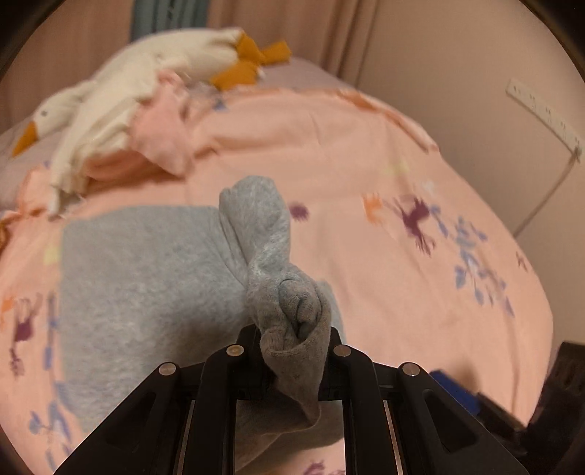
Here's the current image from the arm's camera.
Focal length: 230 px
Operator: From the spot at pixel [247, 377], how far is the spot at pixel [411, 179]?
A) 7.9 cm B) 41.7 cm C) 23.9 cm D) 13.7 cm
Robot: B) 41.7 cm
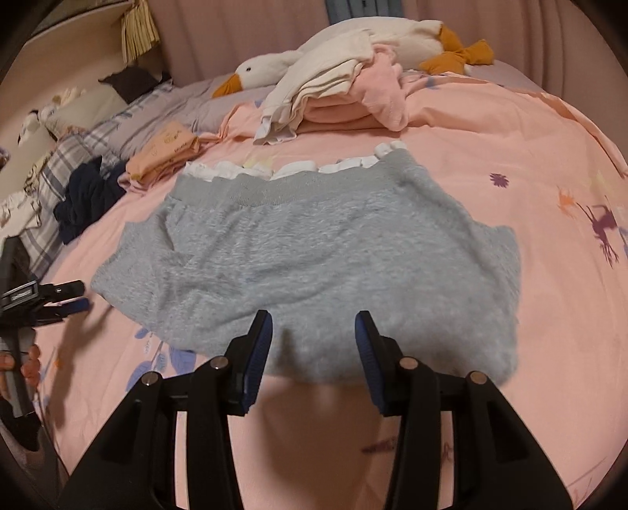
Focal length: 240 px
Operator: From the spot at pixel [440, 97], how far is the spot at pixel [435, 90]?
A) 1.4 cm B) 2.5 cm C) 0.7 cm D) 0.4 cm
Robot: B) 2.5 cm
